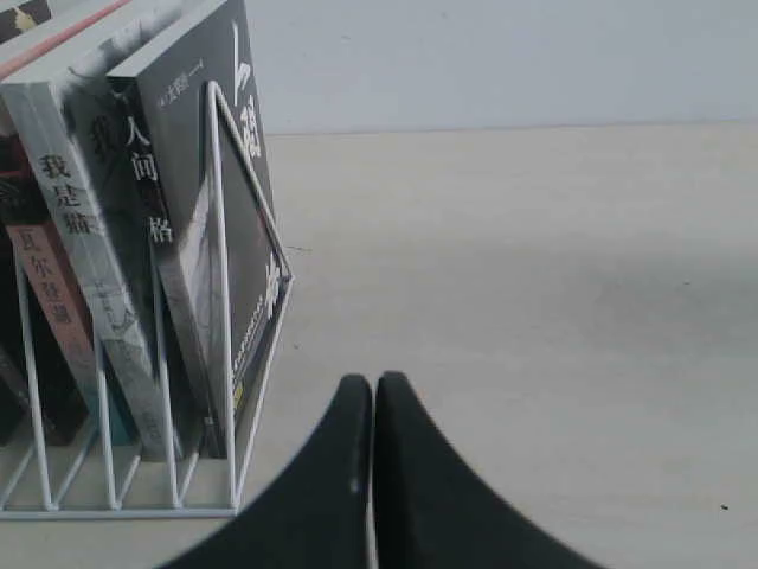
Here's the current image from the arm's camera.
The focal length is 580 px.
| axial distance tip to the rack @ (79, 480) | 15 cm |
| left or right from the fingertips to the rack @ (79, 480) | left |
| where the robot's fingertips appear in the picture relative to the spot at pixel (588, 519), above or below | above |
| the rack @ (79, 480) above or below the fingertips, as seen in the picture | below |
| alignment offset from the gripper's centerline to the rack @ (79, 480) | 16 cm to the left and 15 cm down |
